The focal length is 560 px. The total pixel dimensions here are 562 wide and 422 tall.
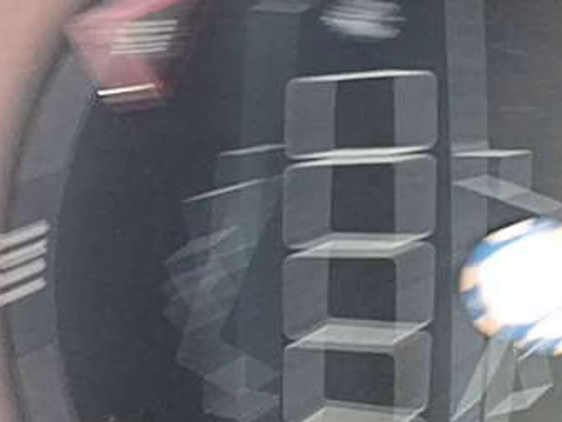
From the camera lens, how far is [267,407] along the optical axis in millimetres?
240

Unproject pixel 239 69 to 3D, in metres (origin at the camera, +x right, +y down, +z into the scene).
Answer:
(-0.021, -0.068, 0.264)

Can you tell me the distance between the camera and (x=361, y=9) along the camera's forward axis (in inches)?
9.42

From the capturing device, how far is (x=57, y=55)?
0.329 meters

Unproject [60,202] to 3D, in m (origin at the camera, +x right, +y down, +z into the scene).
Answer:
(-0.128, -0.004, 0.311)

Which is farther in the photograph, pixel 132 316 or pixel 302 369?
pixel 132 316

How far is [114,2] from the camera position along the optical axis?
31.1 centimetres

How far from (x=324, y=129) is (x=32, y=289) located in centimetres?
20.3

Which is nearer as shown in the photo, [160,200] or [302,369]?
[302,369]

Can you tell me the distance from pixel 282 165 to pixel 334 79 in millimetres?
45

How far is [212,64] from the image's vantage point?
0.891 ft

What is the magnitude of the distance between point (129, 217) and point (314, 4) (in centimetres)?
14.1

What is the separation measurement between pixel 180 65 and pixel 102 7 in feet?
0.269

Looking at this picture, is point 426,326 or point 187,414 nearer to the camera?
point 426,326

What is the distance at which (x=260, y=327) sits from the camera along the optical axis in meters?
0.245

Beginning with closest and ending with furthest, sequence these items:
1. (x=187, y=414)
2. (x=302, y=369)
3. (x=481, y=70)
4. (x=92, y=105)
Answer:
(x=481, y=70) → (x=302, y=369) → (x=187, y=414) → (x=92, y=105)

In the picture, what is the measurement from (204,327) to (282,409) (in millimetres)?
53

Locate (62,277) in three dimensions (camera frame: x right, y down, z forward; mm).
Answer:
(-125, 39, 305)

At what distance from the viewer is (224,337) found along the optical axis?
253 mm

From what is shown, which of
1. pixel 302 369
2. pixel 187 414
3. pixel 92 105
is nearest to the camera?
pixel 302 369

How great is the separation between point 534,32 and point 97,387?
276mm

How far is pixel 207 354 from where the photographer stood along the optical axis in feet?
0.841

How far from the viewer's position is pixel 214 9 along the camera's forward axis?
0.276m
